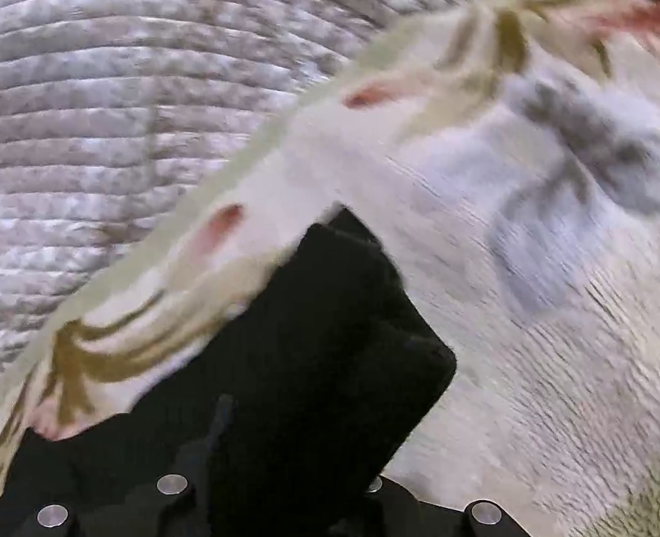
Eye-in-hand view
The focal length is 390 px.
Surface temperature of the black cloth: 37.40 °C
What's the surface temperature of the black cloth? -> The black cloth's surface temperature is 37.40 °C.
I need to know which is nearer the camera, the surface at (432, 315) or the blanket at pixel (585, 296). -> blanket at pixel (585, 296)
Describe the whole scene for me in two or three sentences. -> A folded black cloth item lies on a pale, plush blanket with a floral pattern and a green border. Behind it, at the upper left, is a quilted, shiny greyish-pink cover. Dark gripper parts with round silver-grey dots show along the bottom edge.
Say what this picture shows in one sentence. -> It's a close view from above of a dark piece of fabric on soft patterned bedding, with parts of a gripper at the bottom.
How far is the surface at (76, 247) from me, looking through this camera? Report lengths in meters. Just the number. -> 0.410
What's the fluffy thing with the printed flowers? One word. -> Blanket
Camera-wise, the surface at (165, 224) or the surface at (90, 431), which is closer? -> surface at (90, 431)
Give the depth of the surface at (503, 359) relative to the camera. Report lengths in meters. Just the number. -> 0.148
